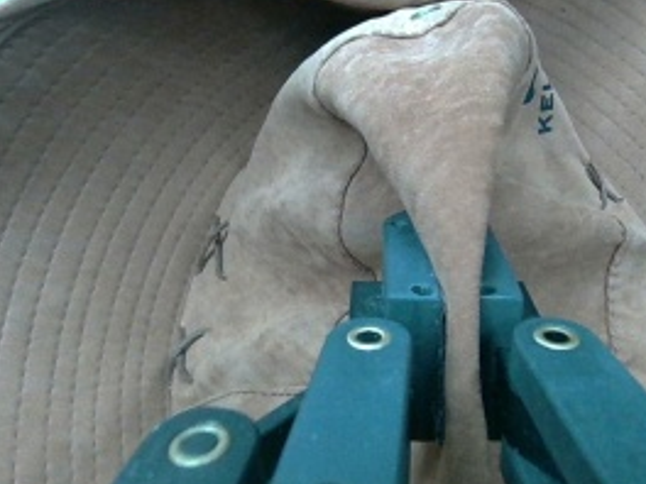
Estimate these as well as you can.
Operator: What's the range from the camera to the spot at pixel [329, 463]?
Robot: 55 mm from the camera.
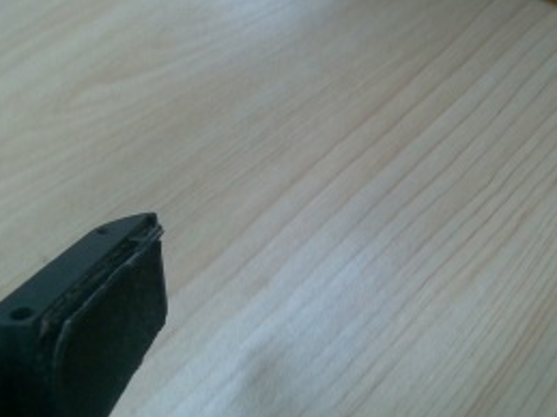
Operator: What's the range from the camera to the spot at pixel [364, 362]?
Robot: 154 mm from the camera.
